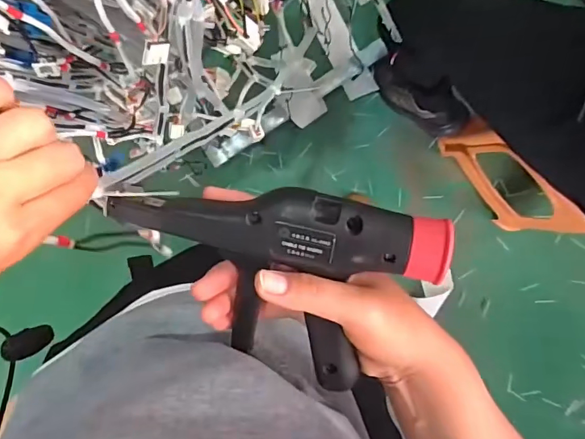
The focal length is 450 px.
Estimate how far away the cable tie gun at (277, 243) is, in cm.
27.0
